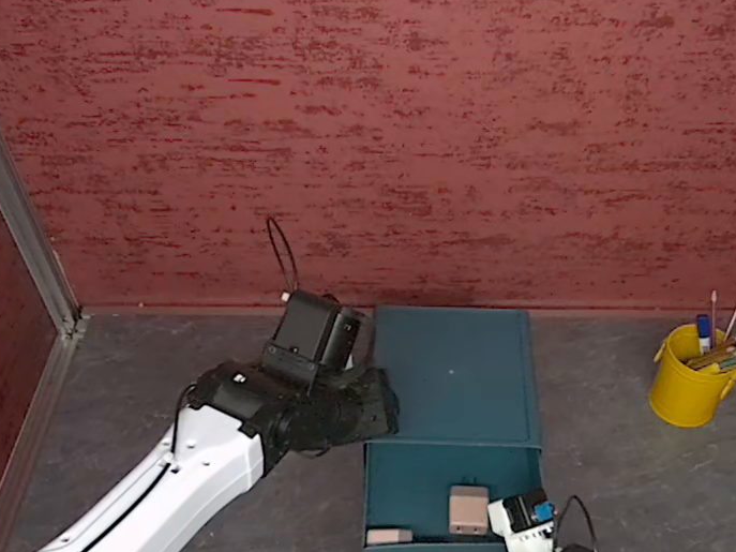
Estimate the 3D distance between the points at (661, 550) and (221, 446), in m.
0.66
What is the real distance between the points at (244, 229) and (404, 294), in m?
0.27
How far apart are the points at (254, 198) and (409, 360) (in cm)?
39.2
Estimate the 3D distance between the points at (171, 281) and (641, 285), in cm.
74.3
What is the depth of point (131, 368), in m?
1.16
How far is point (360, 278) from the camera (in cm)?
122.5
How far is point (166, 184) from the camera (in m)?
1.08
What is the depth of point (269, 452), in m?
0.58
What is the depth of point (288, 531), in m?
0.99
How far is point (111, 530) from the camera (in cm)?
48.4
